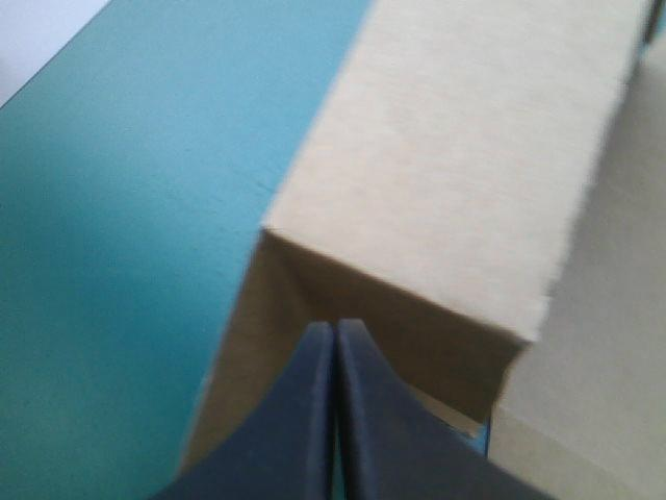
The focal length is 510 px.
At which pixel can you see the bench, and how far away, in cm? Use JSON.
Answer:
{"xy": [104, 259], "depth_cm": 41.2}

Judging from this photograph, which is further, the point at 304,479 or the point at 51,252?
the point at 51,252

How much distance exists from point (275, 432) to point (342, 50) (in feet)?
1.340

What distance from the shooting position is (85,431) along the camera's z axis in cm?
36.5

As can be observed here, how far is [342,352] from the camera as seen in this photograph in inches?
3.98

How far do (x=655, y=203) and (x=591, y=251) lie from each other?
5.6 centimetres

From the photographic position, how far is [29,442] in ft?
1.209

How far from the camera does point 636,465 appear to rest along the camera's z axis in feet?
1.016

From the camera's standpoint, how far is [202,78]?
1.501 feet

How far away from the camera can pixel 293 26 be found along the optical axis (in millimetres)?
459

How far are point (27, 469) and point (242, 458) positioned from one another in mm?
381

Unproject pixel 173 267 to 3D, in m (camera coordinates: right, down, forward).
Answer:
(-0.121, 0.033, 0.401)

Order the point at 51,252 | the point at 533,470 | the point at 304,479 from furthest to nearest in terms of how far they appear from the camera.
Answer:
the point at 51,252 → the point at 533,470 → the point at 304,479

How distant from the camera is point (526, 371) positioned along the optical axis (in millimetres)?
335

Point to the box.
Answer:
[447,157]

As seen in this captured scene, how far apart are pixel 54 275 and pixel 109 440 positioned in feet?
0.456

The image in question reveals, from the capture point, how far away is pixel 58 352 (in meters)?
0.390

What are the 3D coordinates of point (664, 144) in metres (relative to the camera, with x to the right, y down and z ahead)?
(0.238, -0.057, 0.369)

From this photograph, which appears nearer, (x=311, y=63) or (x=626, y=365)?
(x=626, y=365)
